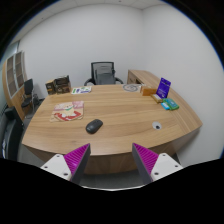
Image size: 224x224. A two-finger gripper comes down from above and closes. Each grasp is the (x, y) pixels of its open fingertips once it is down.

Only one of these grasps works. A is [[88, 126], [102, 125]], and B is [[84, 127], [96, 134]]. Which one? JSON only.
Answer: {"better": "B", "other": "too_narrow"}

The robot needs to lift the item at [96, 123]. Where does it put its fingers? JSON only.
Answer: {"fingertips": [[84, 127], [96, 133]]}

